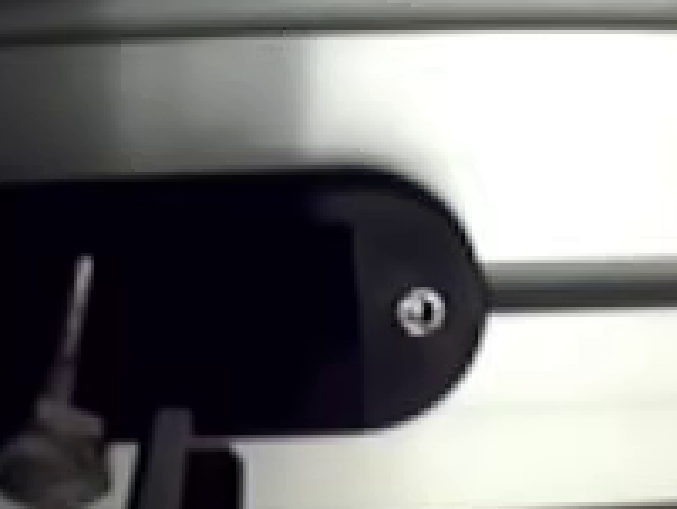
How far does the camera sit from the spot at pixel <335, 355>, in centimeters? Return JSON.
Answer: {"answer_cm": 21.2}
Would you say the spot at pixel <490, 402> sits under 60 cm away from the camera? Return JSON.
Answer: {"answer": true}
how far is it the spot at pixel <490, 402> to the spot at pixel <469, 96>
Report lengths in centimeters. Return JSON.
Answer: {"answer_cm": 5.7}
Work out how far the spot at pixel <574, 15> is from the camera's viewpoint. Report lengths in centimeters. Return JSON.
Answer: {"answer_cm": 21.4}
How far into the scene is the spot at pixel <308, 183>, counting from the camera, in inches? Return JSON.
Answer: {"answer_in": 8.3}
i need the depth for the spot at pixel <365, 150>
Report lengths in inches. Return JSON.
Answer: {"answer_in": 8.4}
